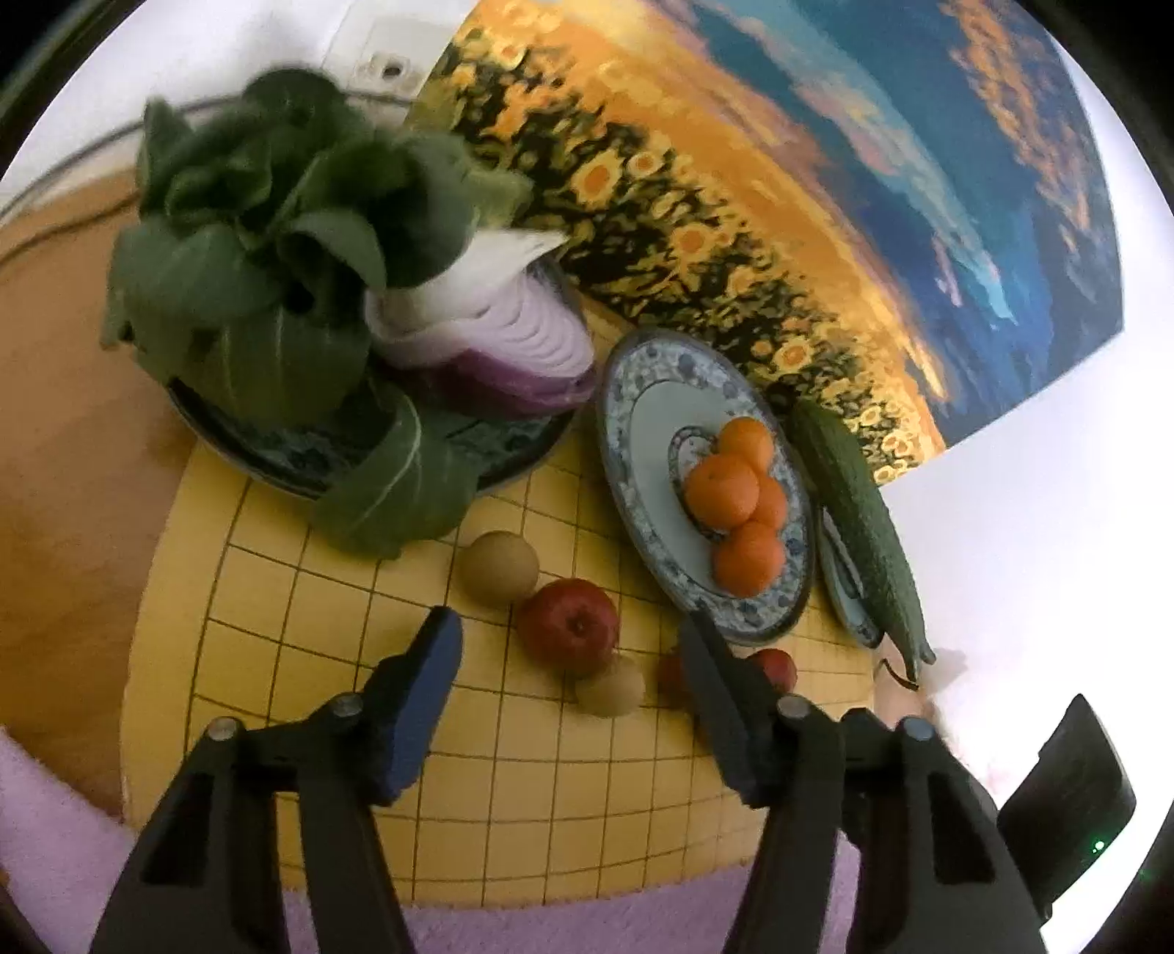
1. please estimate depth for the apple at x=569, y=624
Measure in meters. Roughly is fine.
0.13 m
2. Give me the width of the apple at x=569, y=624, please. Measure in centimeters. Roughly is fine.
3 cm
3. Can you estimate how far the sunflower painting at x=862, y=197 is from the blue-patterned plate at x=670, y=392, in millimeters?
167 mm
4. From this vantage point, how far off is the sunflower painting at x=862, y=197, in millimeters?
163 mm
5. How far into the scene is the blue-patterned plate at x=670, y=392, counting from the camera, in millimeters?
240 mm
